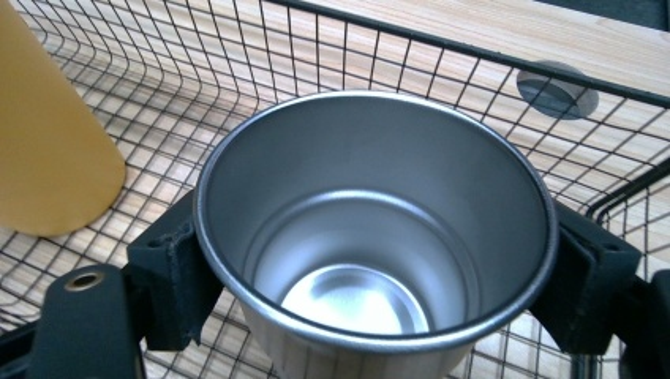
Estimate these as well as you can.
How far back from the lens is the steel cup at (x=372, y=237)? Use millimetres. Number only.
Answer: 119
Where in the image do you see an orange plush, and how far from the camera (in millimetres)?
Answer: no orange plush in this image
